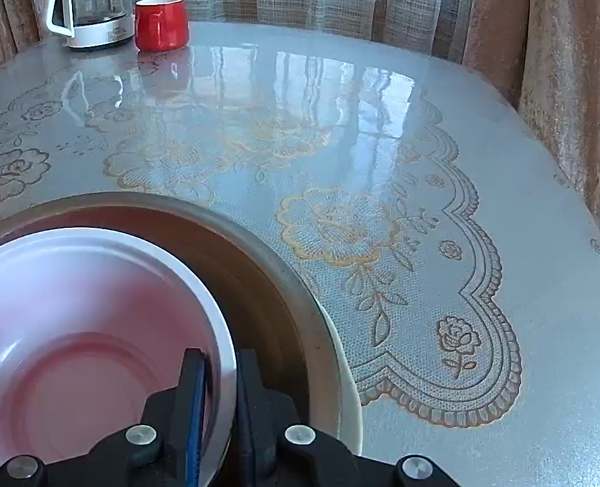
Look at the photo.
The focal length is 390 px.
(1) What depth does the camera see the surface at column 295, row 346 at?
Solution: About 12.1 cm.
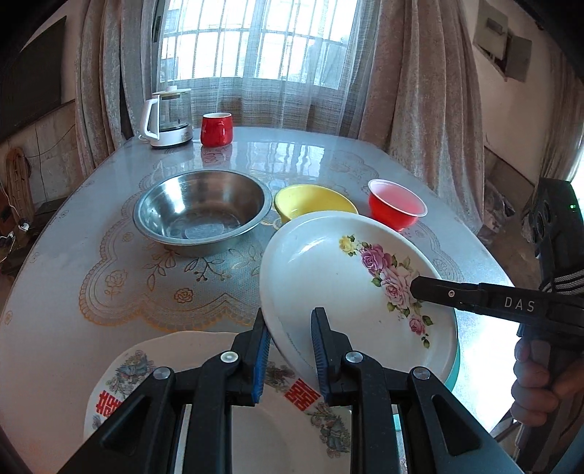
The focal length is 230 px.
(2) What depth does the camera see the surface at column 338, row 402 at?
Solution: About 6.6 cm.
